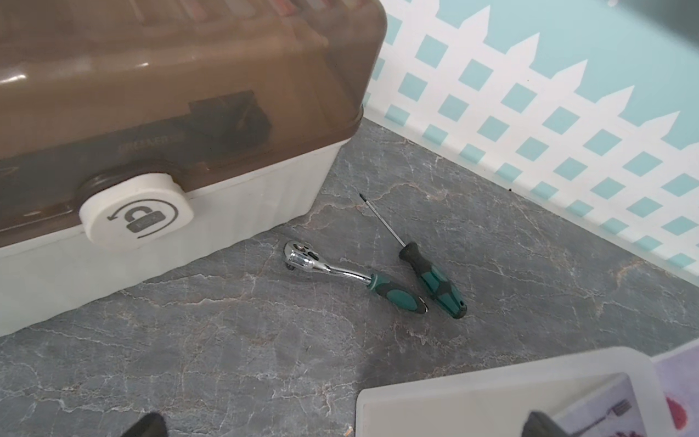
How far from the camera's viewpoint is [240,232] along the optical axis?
32.1cm

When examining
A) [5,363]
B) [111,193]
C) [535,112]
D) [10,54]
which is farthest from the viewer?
[535,112]

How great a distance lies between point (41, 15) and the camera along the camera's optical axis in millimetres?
135

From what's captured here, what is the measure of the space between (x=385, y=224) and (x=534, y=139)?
0.245 meters

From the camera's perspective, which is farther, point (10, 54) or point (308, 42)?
point (308, 42)

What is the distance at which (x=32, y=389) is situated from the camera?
0.820ft

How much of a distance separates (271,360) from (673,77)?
491 millimetres

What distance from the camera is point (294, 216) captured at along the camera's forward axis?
36.9 centimetres

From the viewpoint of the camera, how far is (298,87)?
0.668ft

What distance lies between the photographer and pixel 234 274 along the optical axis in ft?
1.095

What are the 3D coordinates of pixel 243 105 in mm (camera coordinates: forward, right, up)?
(190, -55, 55)

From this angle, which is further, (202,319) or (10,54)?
(202,319)

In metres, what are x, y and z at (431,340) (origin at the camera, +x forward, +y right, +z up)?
(0.367, 0.081, -0.114)

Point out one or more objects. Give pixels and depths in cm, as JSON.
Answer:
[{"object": "ratchet", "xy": [344, 274], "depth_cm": 36.0}, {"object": "screwdriver", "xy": [419, 264], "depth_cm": 38.4}, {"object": "brown-lidded toolbox", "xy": [66, 76], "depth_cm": 13.5}]

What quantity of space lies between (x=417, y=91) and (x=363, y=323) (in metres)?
0.293

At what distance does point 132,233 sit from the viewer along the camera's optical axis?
0.195 m

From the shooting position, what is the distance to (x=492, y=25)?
0.409 meters

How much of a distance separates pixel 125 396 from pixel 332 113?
243mm
